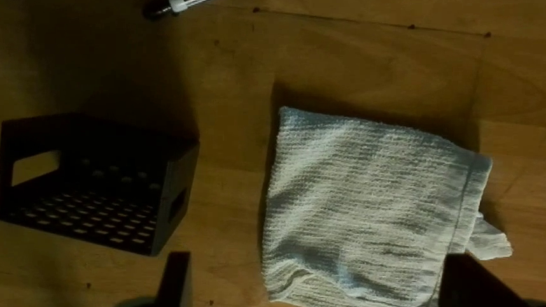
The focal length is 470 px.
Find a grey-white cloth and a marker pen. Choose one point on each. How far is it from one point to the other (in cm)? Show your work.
Grey-white cloth: at (376, 188), depth ≈ 45.2 cm
Marker pen: at (184, 3), depth ≈ 43.0 cm
Difference across the image ≈ 25.0 cm
Depth difference = 45.2 - 43.0 = 2.2 cm
Distance = √(difference across the image² + depth difference²) = √(25.0² + 2.2²) = 25.1 cm
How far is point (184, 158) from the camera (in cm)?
39.7
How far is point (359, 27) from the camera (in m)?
0.435
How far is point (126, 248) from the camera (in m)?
0.366
